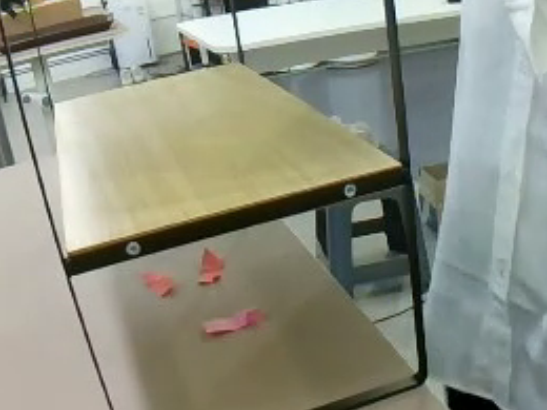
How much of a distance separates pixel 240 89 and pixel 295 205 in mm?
274

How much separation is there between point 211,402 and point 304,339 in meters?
0.097

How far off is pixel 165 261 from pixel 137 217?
0.328 m

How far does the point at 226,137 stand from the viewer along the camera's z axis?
546 mm

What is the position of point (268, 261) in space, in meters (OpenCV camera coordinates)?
(-0.005, 0.054, 0.718)

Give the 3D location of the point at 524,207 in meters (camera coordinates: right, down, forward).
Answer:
(0.187, 0.001, 0.544)

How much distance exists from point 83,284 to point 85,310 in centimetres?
5.2

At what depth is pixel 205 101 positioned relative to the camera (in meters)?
0.658

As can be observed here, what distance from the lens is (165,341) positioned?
0.616m

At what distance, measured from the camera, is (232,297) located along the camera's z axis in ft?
2.185

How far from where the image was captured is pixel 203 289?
0.691 meters

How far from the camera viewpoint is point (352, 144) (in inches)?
19.20

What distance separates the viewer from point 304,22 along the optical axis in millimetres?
2080

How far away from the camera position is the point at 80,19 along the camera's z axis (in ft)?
8.159

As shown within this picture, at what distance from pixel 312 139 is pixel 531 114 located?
0.521 ft

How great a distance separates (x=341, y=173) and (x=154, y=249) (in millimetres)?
118

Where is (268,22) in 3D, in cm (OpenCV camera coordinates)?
(-2.1, -52.8, 214.6)

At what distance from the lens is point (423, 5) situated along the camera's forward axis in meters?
2.112
